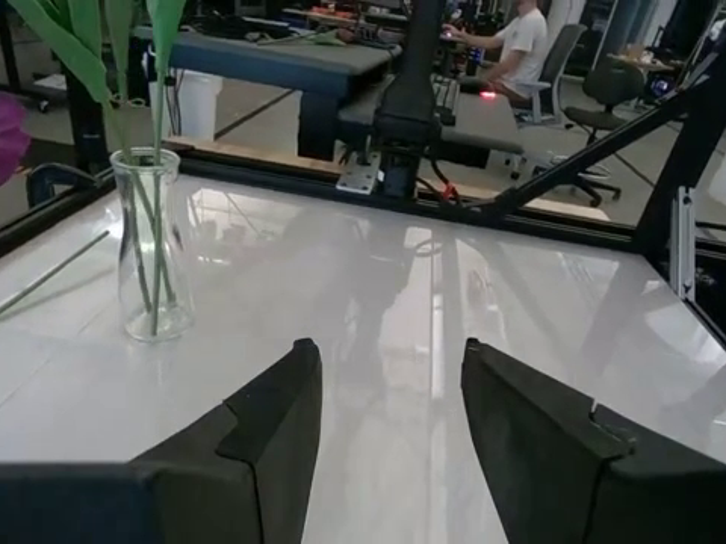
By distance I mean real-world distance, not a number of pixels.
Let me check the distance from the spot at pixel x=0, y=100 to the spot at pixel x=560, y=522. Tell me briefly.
Approximately 7.9 inches.
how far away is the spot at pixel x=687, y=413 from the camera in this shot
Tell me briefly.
About 16.3 inches.
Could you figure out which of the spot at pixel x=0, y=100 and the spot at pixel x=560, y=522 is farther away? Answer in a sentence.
The spot at pixel x=0, y=100 is the more distant one.
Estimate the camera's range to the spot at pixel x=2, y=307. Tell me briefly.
Estimated at 15.6 inches.
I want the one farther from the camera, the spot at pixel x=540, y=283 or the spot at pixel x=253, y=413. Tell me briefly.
Farther: the spot at pixel x=540, y=283
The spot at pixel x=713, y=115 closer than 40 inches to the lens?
Yes.
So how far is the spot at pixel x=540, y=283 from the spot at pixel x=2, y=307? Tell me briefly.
Around 21.3 inches, point to point.
